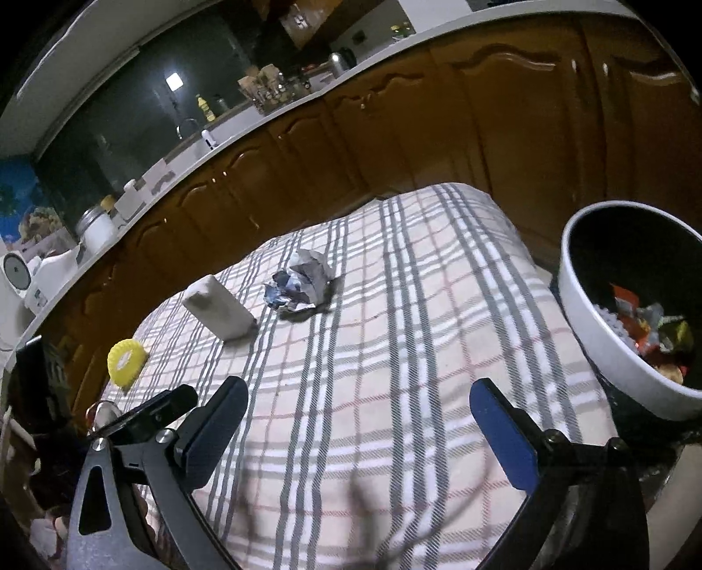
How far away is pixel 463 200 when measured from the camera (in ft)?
0.855

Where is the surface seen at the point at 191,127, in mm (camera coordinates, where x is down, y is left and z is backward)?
(-1109, 1054, -1228)

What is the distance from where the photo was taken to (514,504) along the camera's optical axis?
8.1cm

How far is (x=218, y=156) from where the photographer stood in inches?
41.01

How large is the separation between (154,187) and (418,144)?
5.170ft

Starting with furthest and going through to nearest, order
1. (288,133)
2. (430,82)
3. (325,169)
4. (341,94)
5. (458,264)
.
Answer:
(325,169) > (288,133) > (341,94) > (430,82) > (458,264)

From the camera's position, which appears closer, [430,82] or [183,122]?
[430,82]

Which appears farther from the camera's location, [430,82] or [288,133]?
[288,133]

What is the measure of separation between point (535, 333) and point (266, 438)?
0.631 ft

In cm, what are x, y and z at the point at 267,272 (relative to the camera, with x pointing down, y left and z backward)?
(-3.7, 12.0, -35.4)

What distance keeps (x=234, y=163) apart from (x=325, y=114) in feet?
1.715

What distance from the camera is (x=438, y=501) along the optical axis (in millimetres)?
99

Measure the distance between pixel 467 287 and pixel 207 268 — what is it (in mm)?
1407

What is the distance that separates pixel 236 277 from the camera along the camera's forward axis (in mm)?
397

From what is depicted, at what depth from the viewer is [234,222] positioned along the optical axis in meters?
1.237

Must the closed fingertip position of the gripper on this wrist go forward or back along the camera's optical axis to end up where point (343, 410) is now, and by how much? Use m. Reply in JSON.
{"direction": "forward", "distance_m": 0.036}

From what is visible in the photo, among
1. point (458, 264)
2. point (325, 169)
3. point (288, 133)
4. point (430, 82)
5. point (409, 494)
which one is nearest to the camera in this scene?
point (409, 494)

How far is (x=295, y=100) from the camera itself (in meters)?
1.290

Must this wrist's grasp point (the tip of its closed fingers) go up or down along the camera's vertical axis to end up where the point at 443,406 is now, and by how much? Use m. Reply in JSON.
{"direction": "down", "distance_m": 0.024}

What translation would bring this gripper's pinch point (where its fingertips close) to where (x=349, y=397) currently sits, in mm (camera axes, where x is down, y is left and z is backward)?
(28, 5, -42)

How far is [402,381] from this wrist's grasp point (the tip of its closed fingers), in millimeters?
46

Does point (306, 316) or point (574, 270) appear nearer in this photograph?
point (574, 270)

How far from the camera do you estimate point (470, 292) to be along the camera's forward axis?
0.584 ft

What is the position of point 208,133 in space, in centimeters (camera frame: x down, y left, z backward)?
(-99.3, 87.9, -120.5)

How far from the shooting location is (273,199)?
1272mm

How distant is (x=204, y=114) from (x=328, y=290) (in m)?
1.782

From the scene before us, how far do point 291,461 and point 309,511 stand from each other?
0.039 metres
